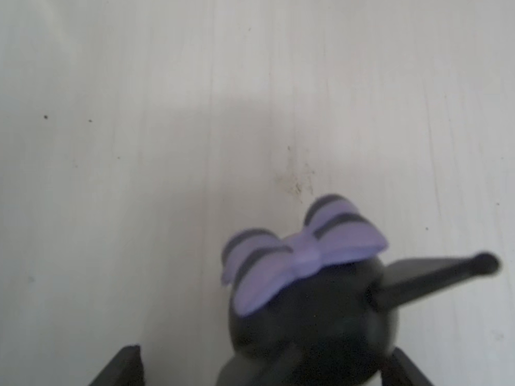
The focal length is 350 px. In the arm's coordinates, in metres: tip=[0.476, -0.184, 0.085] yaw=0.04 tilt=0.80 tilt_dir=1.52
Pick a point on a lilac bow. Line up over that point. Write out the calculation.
Lilac bow: at (305, 254)
Where the gripper would land: (265, 367)
Offset right in the image ≈ 0.003 m
Offset up in the image ≈ 0.023 m
Image right, in the arm's axes = (cos(yaw), sin(yaw)) = (cos(0.04), sin(0.04)) = (0.999, 0.040)
Image up, in the arm's axes = (-sin(yaw), cos(yaw)) = (-0.040, 0.999)
Move = offset right × image right + offset up × image up = 0.003 × (0.999, 0.040) + 0.023 × (-0.040, 0.999) = (0.002, 0.023) m
Target = tip + move = (0.476, -0.184) + (0.002, 0.023) = (0.478, -0.161) m
Distance to move = √(0.002² + 0.023²) = 0.023 m
Lined up already (within 0.02 m)? 0.023 ≥ 0.02, so no
